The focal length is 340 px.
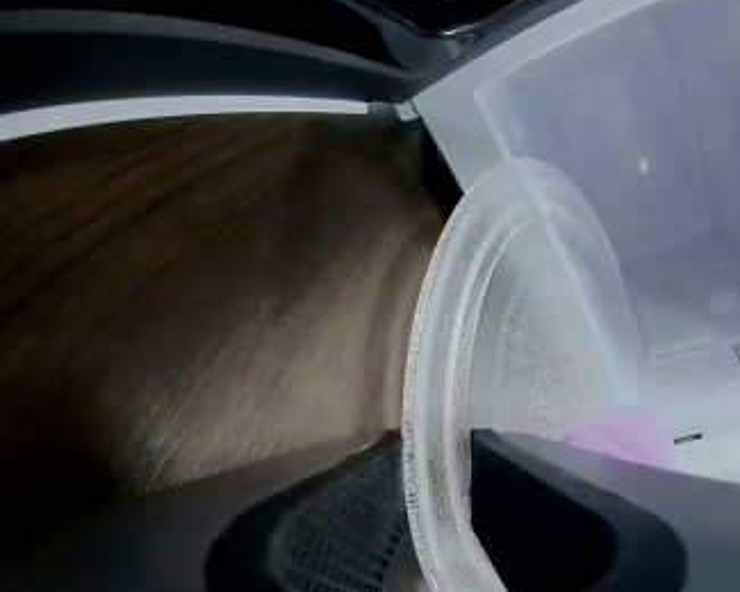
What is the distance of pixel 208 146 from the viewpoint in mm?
90

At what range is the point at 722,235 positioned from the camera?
27.4 cm

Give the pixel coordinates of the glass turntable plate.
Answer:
[515, 335]

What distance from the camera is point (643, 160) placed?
12.07 inches

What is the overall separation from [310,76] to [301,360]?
0.268 feet

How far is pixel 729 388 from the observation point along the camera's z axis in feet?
0.598

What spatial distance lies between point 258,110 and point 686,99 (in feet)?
1.363

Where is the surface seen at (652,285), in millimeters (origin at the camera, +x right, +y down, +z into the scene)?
(322, -6, 315)

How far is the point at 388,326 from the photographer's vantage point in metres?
0.134

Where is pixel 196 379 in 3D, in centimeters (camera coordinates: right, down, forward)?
(-4.0, 1.9, 7.7)

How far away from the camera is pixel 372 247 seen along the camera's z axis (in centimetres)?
13.7

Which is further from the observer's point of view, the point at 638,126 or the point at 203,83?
the point at 638,126

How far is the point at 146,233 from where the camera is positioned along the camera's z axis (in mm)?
75

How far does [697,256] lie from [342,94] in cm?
43.1

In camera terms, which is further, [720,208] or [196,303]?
[720,208]

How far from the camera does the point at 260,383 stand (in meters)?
0.090

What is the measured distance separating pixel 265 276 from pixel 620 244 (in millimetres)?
454

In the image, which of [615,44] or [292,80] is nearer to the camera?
[292,80]
